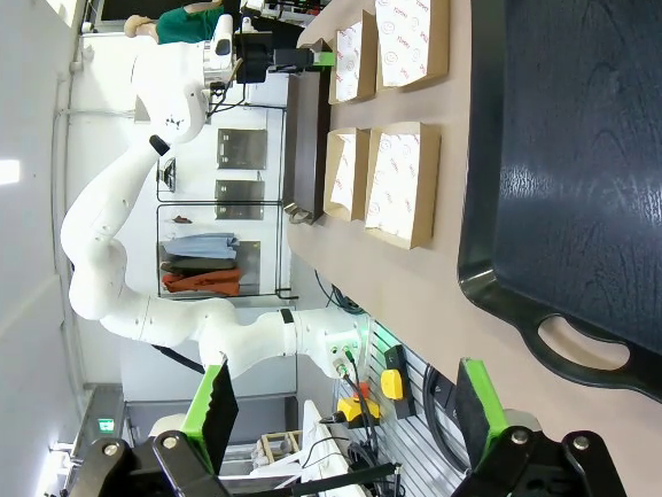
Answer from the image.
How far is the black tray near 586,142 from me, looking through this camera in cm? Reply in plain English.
Depth: 25 cm.
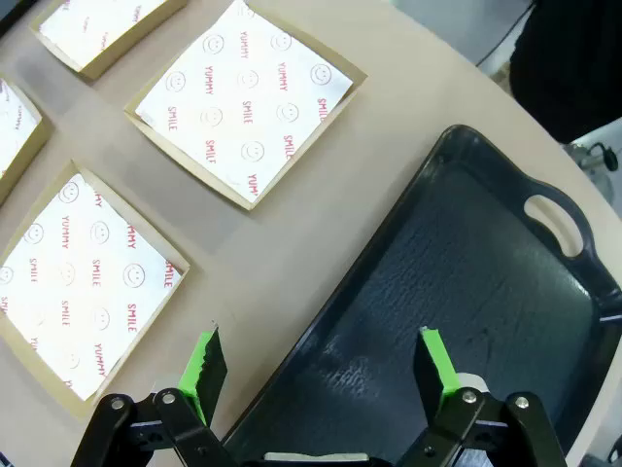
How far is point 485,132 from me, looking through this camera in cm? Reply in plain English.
Depth: 29 cm.
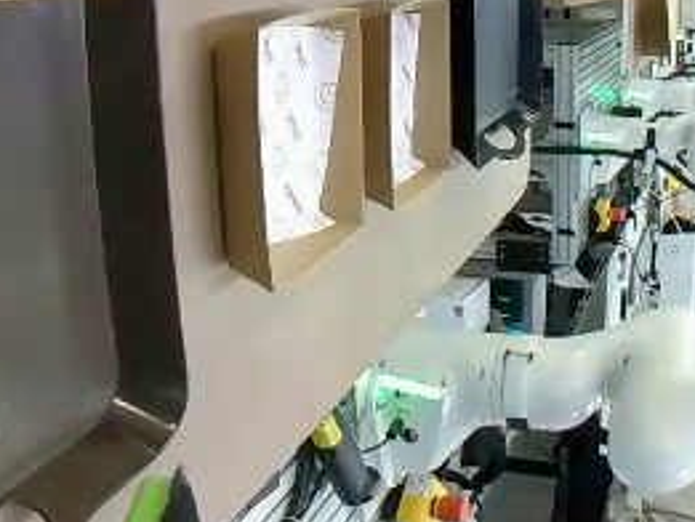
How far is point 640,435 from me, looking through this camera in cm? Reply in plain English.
Depth: 102 cm.
